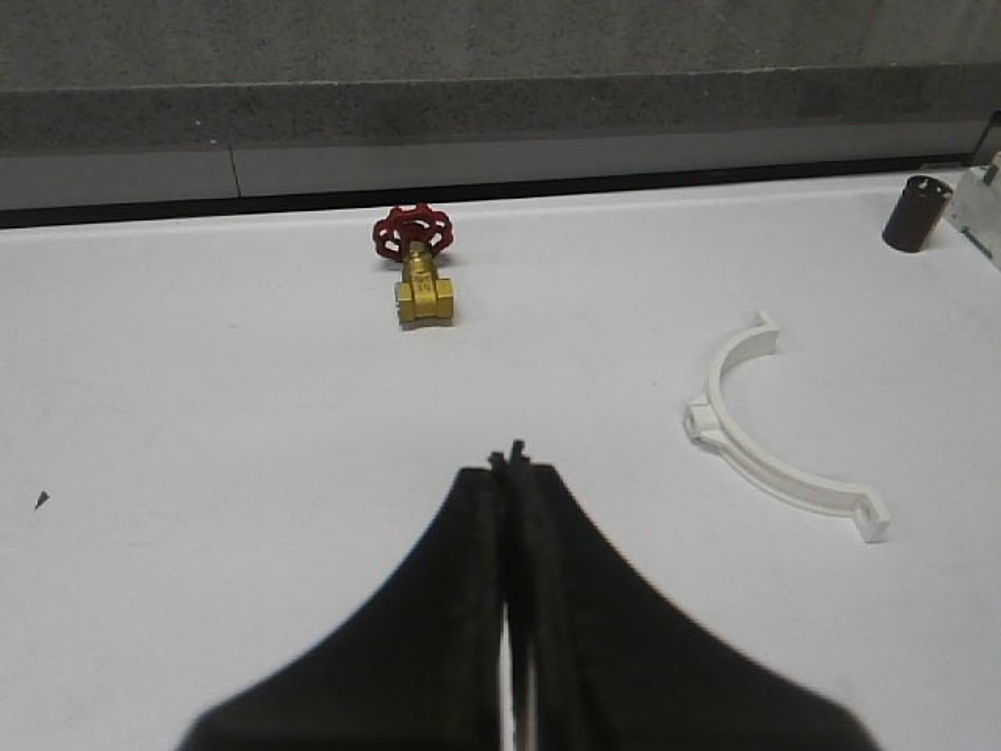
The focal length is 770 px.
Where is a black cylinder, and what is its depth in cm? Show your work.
Position in the image: (923, 202)
Edge pixels: (896, 203), (935, 223)
Apparent size = sqrt((935 - 896)^2 + (223 - 203)^2) = 44 px
Actual size: about 2.9 cm
Distance = focal length * actual size / apparent size = 770 * 2.9 / 44 = 50.8 cm
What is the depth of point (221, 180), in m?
0.533
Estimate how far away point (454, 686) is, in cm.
6.3
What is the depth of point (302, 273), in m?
0.504
